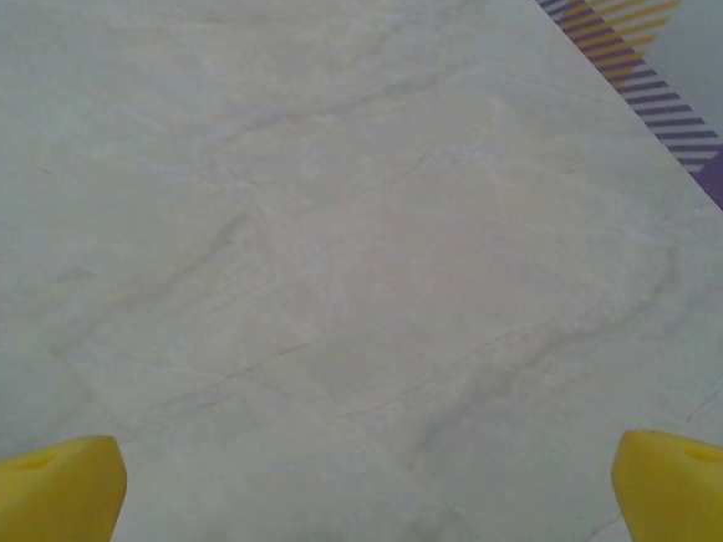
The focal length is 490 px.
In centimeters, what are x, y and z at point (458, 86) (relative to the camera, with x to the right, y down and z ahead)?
(5.7, -10.9, 29.0)

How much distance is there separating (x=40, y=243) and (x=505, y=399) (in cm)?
20.5

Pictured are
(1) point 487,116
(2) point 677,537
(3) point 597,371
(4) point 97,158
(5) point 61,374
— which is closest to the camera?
(2) point 677,537

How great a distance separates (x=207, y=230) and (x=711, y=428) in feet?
0.75

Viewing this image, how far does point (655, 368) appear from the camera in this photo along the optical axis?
208 millimetres

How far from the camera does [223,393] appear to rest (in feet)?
0.60

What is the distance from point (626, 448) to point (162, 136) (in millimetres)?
237

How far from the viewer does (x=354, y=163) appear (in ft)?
0.82

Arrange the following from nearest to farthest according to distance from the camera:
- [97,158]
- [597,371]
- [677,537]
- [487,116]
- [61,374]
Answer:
[677,537] → [61,374] → [597,371] → [97,158] → [487,116]

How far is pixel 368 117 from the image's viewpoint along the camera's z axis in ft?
0.88

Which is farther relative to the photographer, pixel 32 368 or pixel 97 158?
pixel 97 158

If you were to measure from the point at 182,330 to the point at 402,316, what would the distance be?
0.09m

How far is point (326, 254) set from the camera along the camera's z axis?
0.719 feet

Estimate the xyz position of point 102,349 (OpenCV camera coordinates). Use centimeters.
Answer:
(-9.9, 3.0, 18.6)

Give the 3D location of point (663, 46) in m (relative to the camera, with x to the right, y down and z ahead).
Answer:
(0.212, -0.157, 0.341)

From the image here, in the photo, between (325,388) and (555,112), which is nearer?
(325,388)

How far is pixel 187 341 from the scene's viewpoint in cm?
19.1

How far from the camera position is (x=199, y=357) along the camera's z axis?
188mm

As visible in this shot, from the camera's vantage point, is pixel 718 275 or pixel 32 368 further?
pixel 718 275

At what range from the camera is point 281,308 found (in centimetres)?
20.3

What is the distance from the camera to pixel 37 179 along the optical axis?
22.3 cm

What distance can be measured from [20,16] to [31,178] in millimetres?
127
